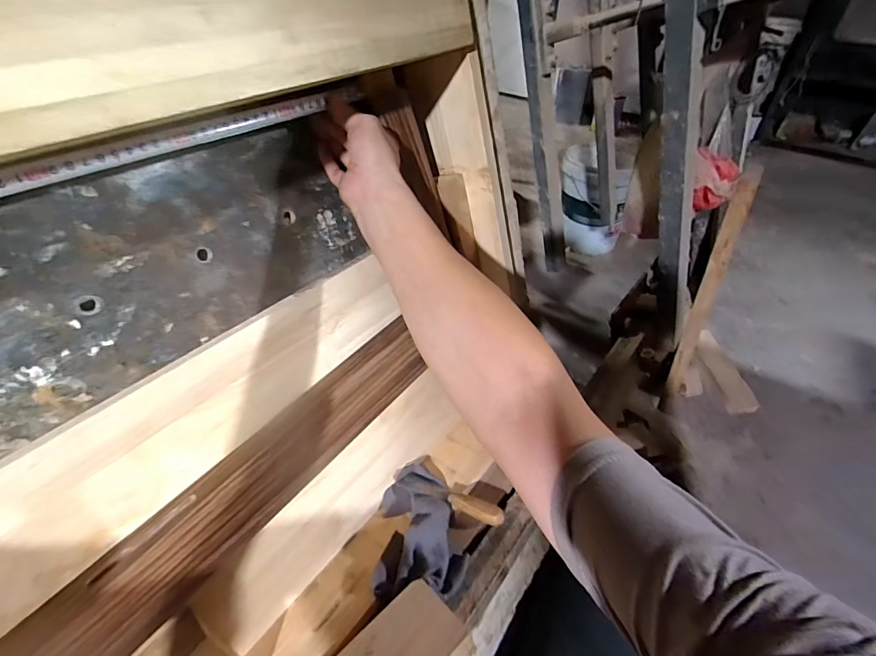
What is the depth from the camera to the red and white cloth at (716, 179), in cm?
81.1
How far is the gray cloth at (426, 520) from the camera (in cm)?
59.1
